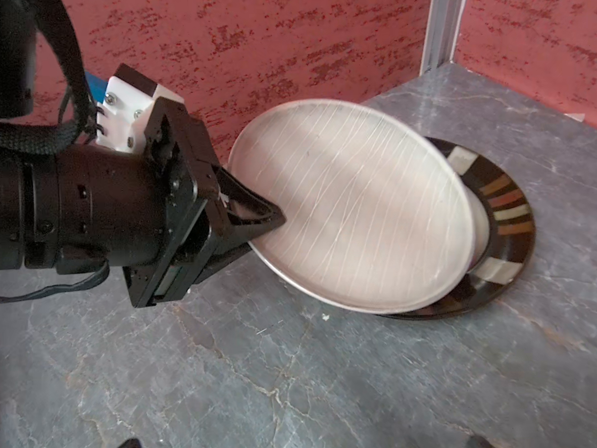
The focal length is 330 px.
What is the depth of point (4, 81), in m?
0.11
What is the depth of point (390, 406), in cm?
24.2
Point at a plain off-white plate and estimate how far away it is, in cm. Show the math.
Position in the image: (373, 243)
Edge pixels: (233, 147), (468, 265)
Apparent size = sqrt((468 - 233)^2 + (265 - 147)^2) = 263 px
Physical size ≈ 20.1 cm
Depth = focal length * physical size / apparent size = 330 * 20.1 / 263 = 25.2 cm
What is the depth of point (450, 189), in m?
0.28
